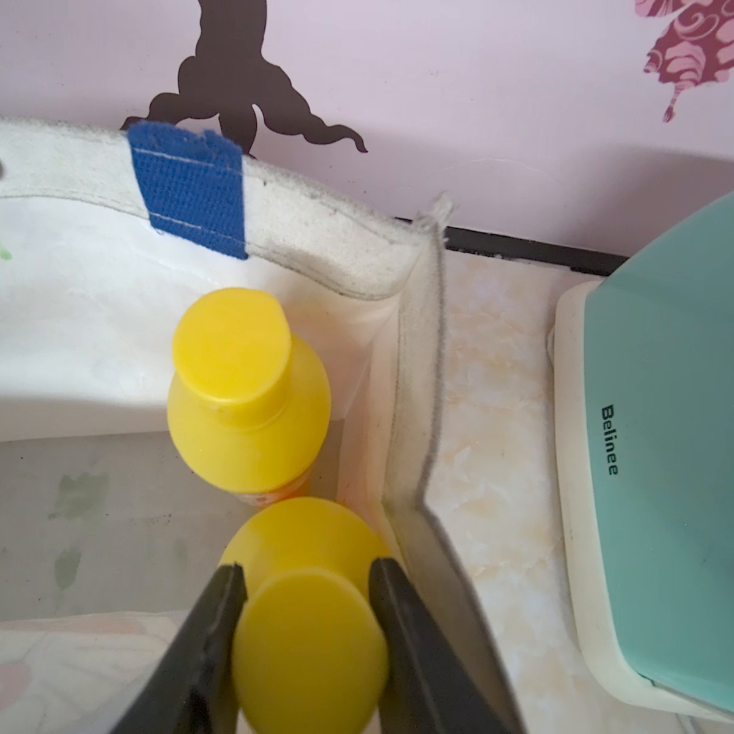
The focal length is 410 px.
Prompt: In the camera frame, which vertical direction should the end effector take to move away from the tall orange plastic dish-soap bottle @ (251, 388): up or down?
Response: down

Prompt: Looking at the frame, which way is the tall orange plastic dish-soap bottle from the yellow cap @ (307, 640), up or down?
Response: up

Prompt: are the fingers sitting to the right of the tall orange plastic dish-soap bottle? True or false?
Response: true

